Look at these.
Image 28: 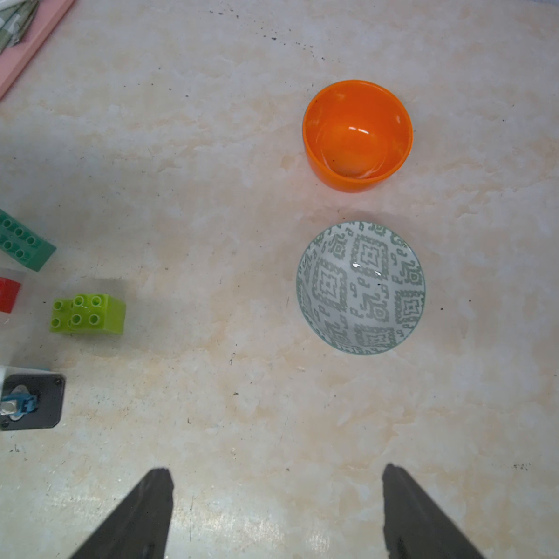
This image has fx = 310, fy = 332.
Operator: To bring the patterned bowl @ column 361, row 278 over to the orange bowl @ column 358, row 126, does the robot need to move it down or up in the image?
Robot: Up.
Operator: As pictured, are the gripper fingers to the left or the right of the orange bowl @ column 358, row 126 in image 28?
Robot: Left.
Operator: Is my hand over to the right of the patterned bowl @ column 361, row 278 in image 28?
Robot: No.
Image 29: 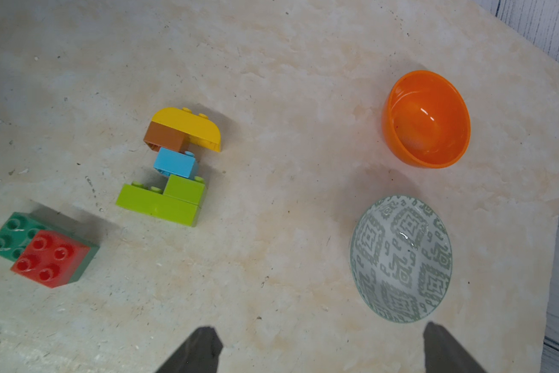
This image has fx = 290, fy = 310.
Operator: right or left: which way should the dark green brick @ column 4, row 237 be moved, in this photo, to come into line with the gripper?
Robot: Right.
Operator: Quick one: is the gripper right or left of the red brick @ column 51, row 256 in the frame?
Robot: Right.
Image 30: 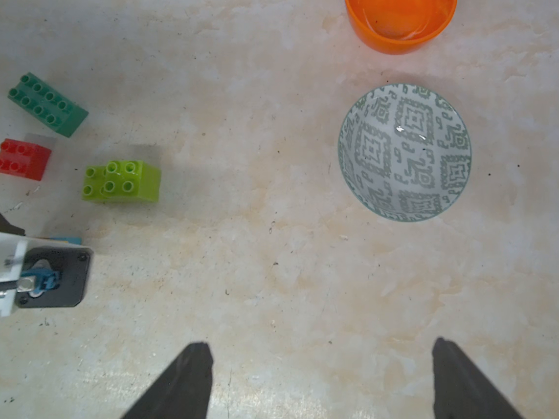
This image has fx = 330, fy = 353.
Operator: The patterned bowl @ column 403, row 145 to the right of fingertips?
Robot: Yes.
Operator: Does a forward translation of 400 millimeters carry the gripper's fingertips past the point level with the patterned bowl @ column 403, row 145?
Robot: Yes.
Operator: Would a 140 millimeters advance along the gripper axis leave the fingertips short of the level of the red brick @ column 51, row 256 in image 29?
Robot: No.
